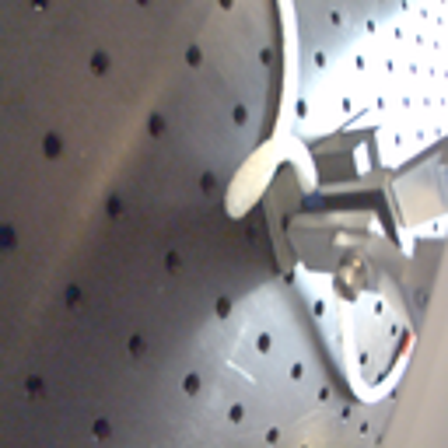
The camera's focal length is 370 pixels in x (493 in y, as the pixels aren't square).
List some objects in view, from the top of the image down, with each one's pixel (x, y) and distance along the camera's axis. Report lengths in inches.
- white plastic hook: [260, 166]; 4.5 in
- white cable: [257, 169]; 4.5 in
- white cable: [351, 362]; 6.7 in

